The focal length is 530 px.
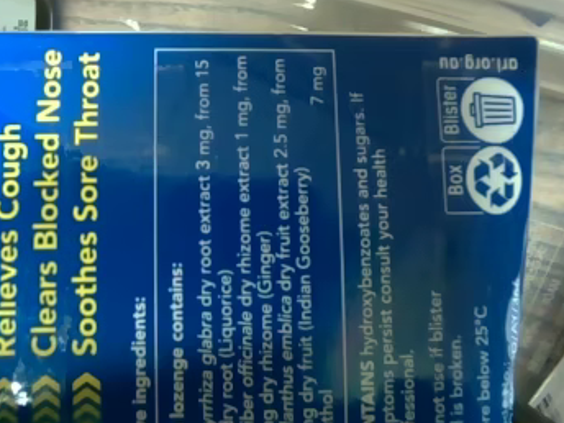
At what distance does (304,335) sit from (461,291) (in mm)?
21

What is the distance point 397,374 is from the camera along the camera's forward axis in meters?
0.07

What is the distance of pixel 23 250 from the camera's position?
0.203 feet

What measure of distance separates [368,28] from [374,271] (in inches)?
4.00

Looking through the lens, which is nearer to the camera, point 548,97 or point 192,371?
point 192,371

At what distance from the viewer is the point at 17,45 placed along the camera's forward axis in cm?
6.2

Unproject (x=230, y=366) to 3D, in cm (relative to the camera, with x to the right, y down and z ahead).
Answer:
(-0.6, 1.9, 6.5)

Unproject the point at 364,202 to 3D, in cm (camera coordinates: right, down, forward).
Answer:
(1.0, -0.1, 6.8)

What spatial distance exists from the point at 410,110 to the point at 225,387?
4.1cm

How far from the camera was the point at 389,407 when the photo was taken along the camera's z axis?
0.222 feet

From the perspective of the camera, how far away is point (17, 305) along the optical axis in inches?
2.44

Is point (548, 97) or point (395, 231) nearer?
point (395, 231)

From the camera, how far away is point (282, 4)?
153 mm

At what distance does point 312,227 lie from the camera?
0.07m

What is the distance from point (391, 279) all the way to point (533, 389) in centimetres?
12.4

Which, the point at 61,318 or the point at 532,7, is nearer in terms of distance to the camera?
the point at 61,318

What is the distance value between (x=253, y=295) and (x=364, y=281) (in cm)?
1.4

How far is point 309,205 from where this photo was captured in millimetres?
67

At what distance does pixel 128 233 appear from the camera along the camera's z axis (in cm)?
6.3

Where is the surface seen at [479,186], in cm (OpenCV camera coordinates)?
(2.5, -0.3, 6.9)
